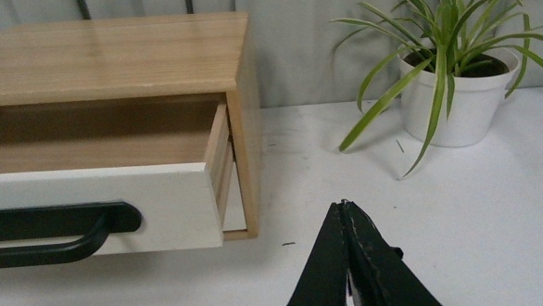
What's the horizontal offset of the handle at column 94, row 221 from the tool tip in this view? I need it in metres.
0.148 m left

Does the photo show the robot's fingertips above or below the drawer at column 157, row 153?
below

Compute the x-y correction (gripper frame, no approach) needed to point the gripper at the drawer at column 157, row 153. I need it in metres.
0.152 m left, then 0.143 m down

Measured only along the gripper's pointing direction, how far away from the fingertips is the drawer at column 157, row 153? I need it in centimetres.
23.8 cm

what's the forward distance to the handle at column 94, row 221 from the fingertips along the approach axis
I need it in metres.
0.110 m

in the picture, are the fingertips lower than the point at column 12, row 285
no

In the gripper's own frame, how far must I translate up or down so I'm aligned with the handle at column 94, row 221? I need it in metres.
0.113 m down

